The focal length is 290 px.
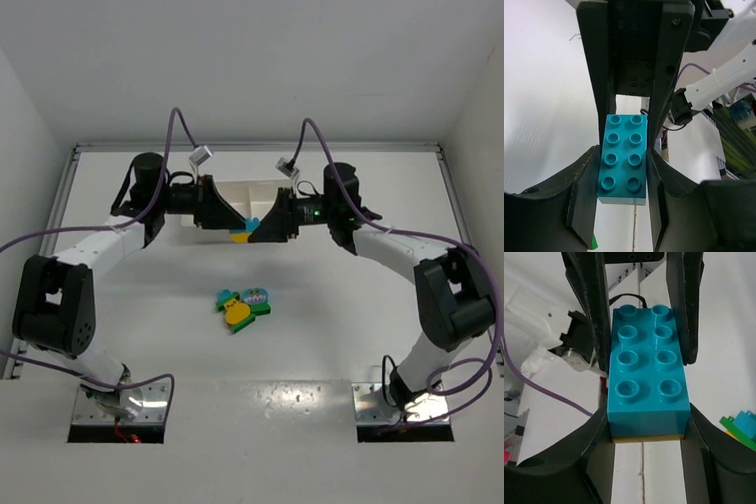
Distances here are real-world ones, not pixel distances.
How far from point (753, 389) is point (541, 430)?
0.618 m

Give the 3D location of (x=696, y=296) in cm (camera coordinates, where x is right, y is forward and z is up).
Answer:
(2.9, 12.0, 3.5)

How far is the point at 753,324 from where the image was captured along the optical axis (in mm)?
392

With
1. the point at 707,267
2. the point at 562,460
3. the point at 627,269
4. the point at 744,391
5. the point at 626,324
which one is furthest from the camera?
the point at 627,269

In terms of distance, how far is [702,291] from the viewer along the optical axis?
0.508 m

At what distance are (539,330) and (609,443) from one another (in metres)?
0.385

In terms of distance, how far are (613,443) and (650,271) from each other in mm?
705

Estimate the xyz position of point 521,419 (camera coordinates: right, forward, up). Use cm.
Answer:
(-35.1, 96.2, -13.3)

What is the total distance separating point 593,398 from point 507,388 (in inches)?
34.06

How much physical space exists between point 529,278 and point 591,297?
2.637 ft

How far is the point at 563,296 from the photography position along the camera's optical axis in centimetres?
88.6

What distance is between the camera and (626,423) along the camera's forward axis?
4.57 inches

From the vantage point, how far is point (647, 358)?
4.99 inches

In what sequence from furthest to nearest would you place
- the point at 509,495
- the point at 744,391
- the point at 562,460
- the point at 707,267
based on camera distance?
the point at 707,267 > the point at 744,391 > the point at 562,460 > the point at 509,495

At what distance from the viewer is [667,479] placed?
0.412 m

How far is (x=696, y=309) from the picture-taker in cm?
12.1

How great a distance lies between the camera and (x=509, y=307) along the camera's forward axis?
0.430 m

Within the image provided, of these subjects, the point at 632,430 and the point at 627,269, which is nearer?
the point at 632,430

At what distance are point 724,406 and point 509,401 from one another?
1227 millimetres

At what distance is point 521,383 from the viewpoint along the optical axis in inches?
52.74

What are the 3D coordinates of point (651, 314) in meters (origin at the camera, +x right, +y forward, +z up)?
(0.011, 0.140, 0.031)

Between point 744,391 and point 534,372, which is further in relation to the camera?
point 534,372

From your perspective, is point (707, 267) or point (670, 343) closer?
point (670, 343)
